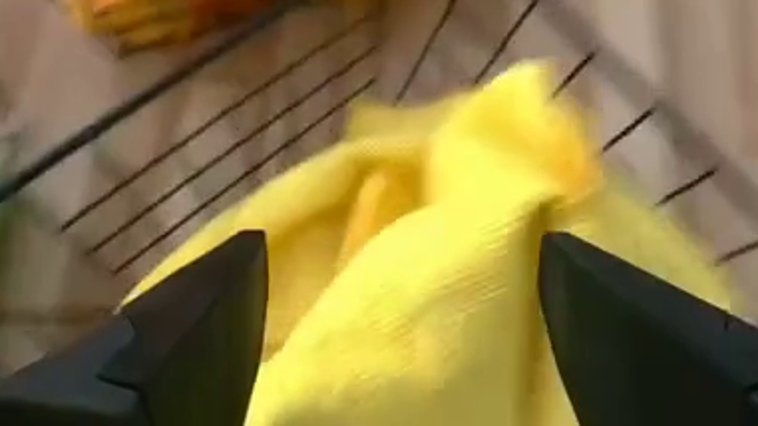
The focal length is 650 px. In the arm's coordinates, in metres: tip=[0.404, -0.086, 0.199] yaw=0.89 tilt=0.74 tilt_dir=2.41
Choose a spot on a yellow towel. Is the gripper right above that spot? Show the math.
Yellow towel: at (412, 413)
Where the gripper would land: (380, 323)
Gap right in the picture ≈ 0.010 m
Gap up in the picture ≈ -0.022 m
Picture right, in the arm's axes = (cos(yaw), sin(yaw)) = (cos(0.89), sin(0.89)) = (0.629, 0.777)
Picture up, in the arm's axes = (-sin(yaw), cos(yaw)) = (-0.777, 0.629)
Move = gap right × picture right + gap up × picture up = 0.010 × (0.629, 0.777) + (-0.022) × (-0.777, 0.629) = (0.023, -0.006) m
Target = tip + move = (0.404, -0.086) + (0.023, -0.006) = (0.427, -0.092) m
Length of the move = √(0.023² + (-0.006)²) = 0.024 m
Lined up (within 0.02 m)? 0.024 ≥ 0.02, so no
